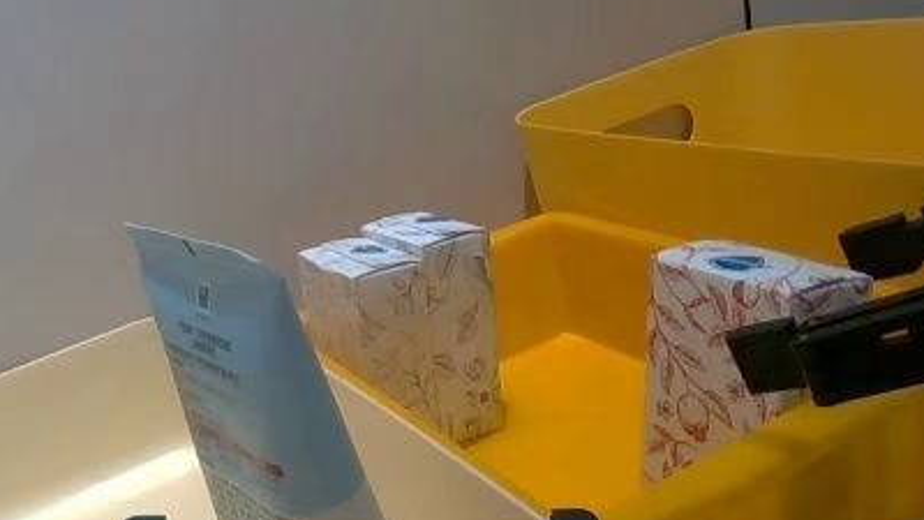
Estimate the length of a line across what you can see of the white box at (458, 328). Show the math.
Actual size ≈ 10.6 cm
Edge pixels: (418, 213), (494, 429)
Size in the image = √((494 - 418)² + (429 - 213)²) = 229 px
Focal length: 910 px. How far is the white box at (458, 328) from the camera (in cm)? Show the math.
Depth = focal length · actual size / size in the image = 910 · 10.6 / 229 = 42.1 cm
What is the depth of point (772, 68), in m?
0.561
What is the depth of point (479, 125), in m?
0.521
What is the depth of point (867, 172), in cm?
31.3
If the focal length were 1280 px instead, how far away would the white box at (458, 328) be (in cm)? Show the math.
Depth = focal length · actual size / size in the image = 1280 · 10.6 / 229 = 59.2 cm
